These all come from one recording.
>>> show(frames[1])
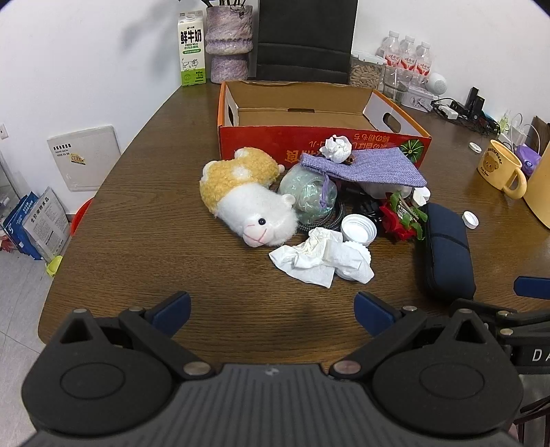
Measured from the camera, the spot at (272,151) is thirty-three centimetres away.
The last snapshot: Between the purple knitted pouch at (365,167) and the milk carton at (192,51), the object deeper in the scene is the milk carton.
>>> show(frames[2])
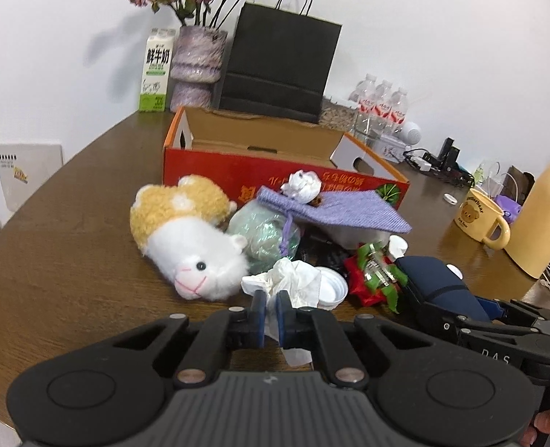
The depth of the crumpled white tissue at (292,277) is sixteen centimetres.
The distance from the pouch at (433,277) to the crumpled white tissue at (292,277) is sixteen centimetres.
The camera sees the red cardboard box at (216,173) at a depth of twenty-eight centimetres.
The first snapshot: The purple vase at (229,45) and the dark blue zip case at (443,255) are sixty-seven centimetres apart.
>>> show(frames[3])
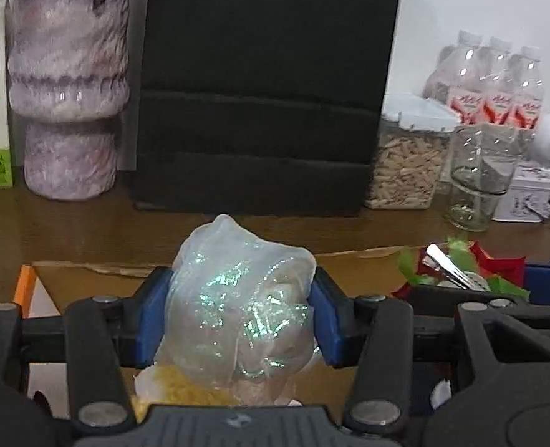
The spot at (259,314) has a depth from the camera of thirteen centimetres.
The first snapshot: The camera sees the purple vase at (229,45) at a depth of fifty-four centimetres.
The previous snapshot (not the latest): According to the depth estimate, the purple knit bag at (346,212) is twenty-four centimetres from the camera.
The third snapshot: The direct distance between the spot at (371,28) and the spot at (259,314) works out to thirty-nine centimetres.
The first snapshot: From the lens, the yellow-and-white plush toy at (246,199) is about twenty-four centimetres away.
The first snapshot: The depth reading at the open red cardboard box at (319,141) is thirty-three centimetres.
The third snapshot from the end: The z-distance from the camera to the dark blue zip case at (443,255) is twenty-four centimetres.
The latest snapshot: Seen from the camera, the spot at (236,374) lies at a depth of thirteen centimetres.
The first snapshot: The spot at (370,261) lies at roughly twenty-six centimetres from the camera.
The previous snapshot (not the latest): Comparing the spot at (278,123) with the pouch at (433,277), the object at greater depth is the spot at (278,123).
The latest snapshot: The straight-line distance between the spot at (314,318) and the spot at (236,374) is three centimetres.
